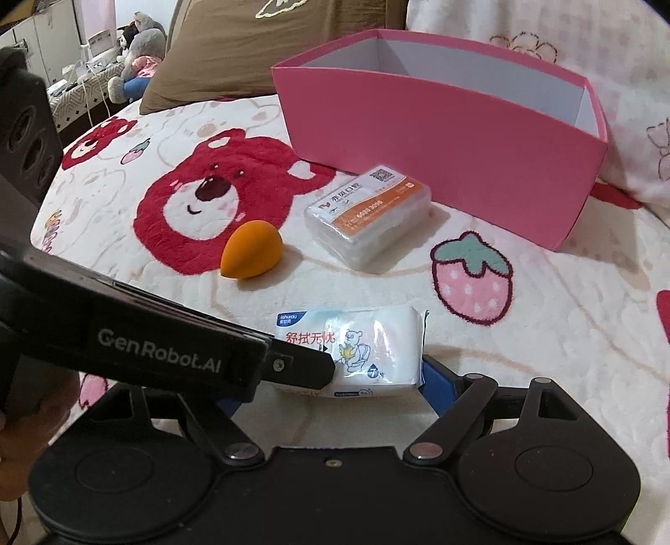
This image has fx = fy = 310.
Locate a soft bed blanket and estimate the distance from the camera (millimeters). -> column 545, row 336, 166 mm
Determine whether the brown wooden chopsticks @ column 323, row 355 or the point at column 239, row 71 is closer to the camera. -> not visible
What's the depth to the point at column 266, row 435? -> 156 mm
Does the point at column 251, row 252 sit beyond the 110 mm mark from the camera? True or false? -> true
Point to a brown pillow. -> column 260, row 46
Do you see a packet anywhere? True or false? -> true
